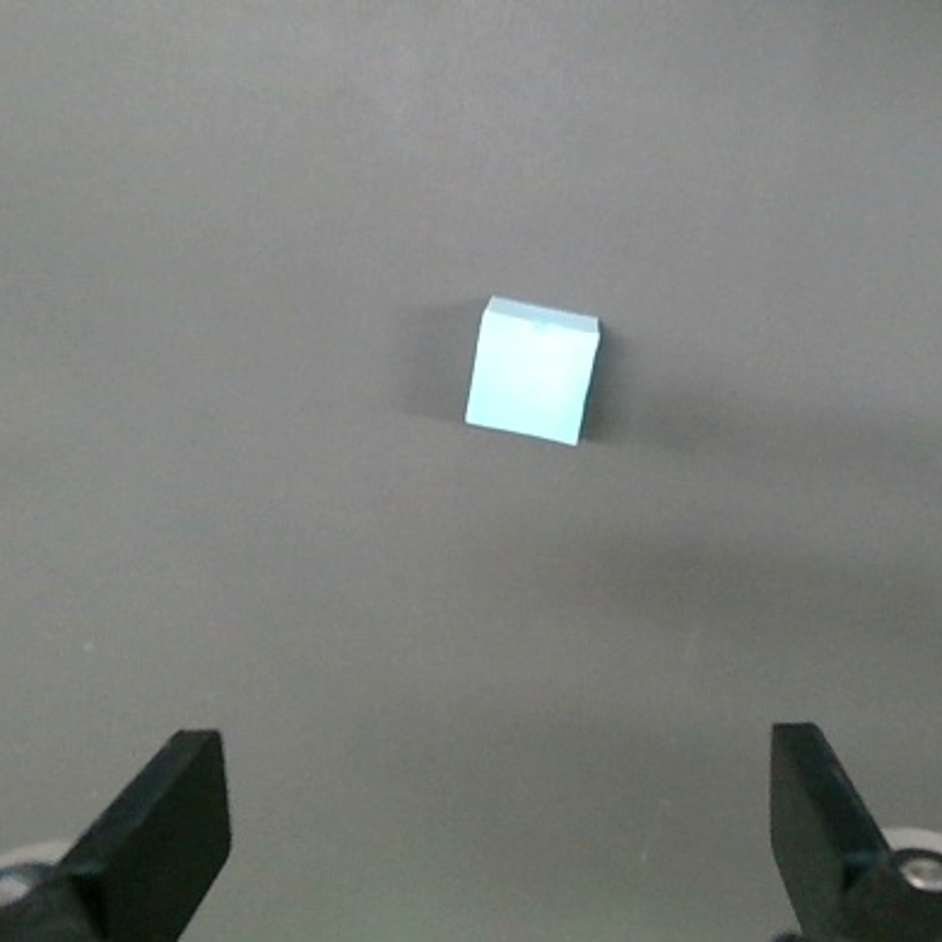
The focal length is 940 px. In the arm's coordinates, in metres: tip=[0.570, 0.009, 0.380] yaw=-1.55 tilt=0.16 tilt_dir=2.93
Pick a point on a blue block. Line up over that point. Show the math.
Blue block: pixel (536, 357)
Spot straight below the gripper: (564, 406)
Offset right in the picture ~ -0.014 m
Offset up in the picture ~ 0.024 m
Picture right, in the arm's axes = (cos(yaw), sin(yaw)) = (cos(-1.55), sin(-1.55)) = (0.021, -1.000)
Picture up, in the arm's axes = (-sin(yaw), cos(yaw)) = (1.000, 0.021)
Move = offset right * picture right + offset up * picture up = -0.014 * (0.021, -1.000) + 0.024 * (1.000, 0.021) = (0.024, 0.015) m
Target = tip + move = (0.570, 0.009) + (0.024, 0.015) = (0.594, 0.024) m
Distance to move = sqrt(0.024**2 + 0.015**2) = 0.028 m
Lined up before the move (within 0.02 m)? 0.028 >= 0.02, so no
